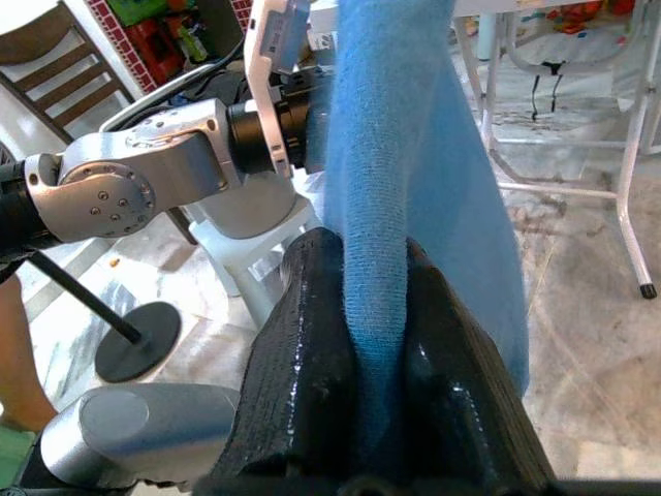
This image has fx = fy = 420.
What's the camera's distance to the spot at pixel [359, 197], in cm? approximately 7.0 centimeters
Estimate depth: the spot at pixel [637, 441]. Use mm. approximately 787 millimeters
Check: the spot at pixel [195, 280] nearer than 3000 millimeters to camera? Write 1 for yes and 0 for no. 1
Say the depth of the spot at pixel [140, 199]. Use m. approximately 0.268 meters
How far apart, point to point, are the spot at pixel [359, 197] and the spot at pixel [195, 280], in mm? approximately 1526 millimeters
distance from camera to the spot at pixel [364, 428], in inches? approximately 2.4 inches
